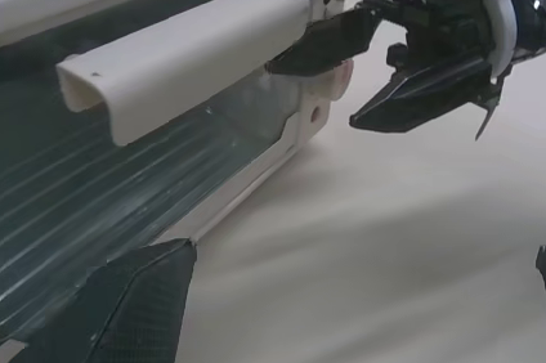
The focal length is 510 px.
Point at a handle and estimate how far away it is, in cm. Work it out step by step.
Position in the image: (184, 57)
Edges: (173, 16), (206, 99)
Apparent span = sqrt((206 - 173)^2 + (99 - 16)^2) = 89 px
Actual span ≈ 3.2 cm
Distance from the camera = focal length * actual span / apparent span = 510 * 3.2 / 89 = 18.3 cm
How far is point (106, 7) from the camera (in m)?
0.168
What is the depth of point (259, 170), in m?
0.341
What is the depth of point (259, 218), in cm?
33.8
